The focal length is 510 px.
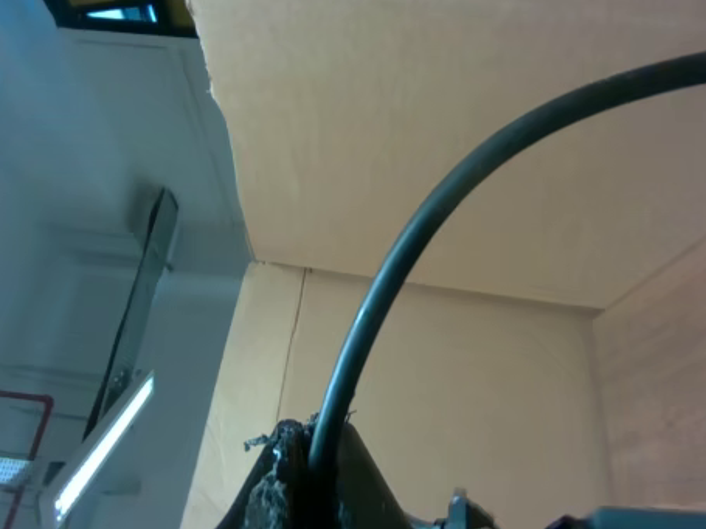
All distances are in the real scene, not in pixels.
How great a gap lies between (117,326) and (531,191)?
3.351 meters

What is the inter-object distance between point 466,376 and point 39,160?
9.791ft

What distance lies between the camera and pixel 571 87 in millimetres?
572

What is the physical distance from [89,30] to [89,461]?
2.531 m

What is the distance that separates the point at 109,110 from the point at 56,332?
1.556 metres

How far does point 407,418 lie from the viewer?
41.67 inches

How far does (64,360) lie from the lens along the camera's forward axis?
3298 mm

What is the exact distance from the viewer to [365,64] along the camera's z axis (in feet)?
1.911

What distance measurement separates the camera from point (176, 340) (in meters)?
3.490

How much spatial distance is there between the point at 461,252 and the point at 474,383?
331 mm

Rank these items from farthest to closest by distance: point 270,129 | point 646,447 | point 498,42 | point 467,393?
1. point 467,393
2. point 646,447
3. point 270,129
4. point 498,42

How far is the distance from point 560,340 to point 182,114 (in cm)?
268.2

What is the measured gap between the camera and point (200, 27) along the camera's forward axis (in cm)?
56.5

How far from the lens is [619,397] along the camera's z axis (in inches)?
40.02

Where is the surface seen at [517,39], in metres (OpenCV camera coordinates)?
(0.170, -0.234, 0.527)

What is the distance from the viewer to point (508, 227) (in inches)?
33.07

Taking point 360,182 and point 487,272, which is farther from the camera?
point 487,272

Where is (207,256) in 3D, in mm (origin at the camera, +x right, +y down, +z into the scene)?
(-1111, -60, 3772)

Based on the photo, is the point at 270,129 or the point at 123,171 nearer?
the point at 270,129

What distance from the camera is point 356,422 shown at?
105.2cm

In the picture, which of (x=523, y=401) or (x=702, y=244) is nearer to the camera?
(x=702, y=244)

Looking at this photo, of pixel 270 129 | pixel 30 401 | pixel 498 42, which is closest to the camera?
pixel 498 42

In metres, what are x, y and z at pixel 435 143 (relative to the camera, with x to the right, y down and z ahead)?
(0.111, -0.165, 0.691)
